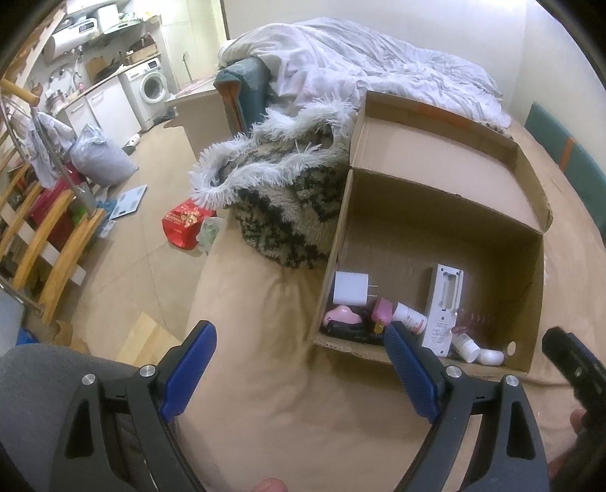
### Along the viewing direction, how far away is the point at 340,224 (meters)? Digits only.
0.220

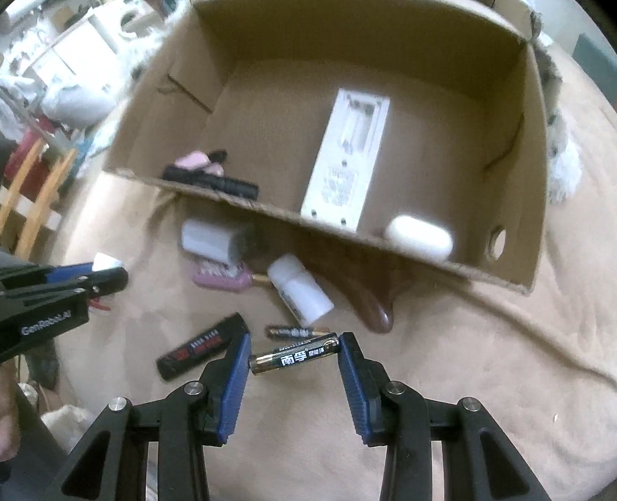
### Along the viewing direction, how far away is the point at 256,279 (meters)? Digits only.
0.190

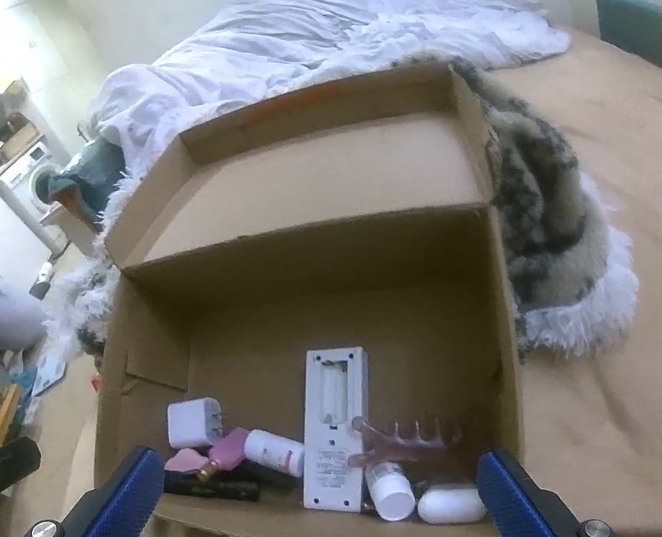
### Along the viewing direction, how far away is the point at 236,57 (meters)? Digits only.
1.103

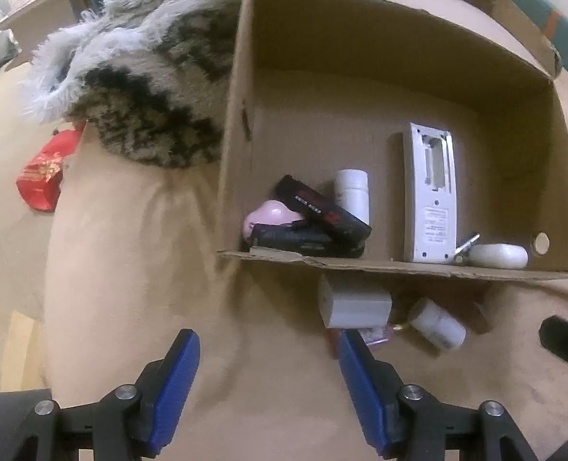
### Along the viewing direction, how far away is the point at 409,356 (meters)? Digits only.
0.197

